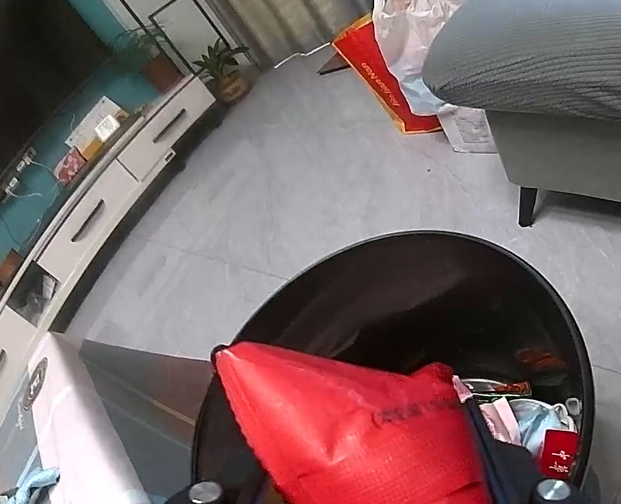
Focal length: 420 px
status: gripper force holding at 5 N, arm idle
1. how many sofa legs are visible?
one
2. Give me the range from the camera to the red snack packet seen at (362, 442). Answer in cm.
8.0 cm
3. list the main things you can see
red packet, round black bin, grey sofa, white drawer unit, potted plants, bags
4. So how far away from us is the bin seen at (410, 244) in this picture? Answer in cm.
24.7 cm
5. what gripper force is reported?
5 N
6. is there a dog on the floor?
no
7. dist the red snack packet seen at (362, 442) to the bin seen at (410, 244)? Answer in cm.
18.0 cm
